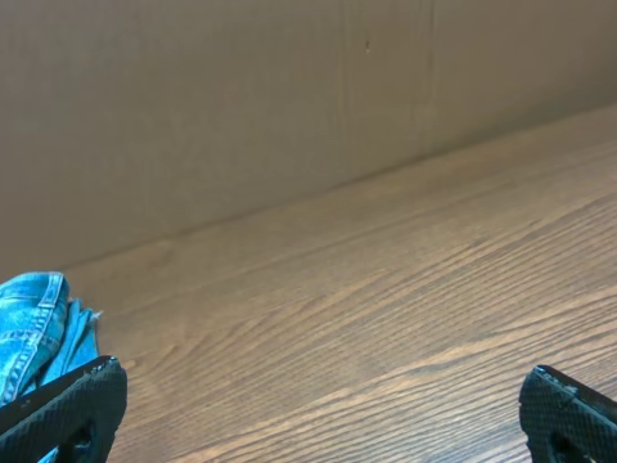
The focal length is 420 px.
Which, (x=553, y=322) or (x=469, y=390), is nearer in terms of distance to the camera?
(x=469, y=390)

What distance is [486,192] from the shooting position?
0.525 meters

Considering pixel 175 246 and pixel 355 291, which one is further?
pixel 175 246

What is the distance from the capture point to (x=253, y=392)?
1.054 feet

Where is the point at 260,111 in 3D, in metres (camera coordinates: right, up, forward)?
(-0.062, 0.157, 0.548)

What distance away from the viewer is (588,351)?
0.939 feet

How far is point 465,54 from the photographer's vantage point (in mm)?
596

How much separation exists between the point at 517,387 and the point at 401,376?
0.078m

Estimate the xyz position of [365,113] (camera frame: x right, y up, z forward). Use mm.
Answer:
(82, 169, 595)

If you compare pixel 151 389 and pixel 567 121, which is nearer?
pixel 151 389

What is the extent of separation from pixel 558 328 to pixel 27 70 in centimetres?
56.9

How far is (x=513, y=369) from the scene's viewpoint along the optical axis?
28.7cm

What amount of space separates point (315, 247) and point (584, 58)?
0.594m

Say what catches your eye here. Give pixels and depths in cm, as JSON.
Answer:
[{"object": "brown cardboard wall", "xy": [235, 104], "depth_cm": 53.3}]

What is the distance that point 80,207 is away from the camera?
1.828 feet

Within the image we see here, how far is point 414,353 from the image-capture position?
321mm

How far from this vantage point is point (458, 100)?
2.086 ft
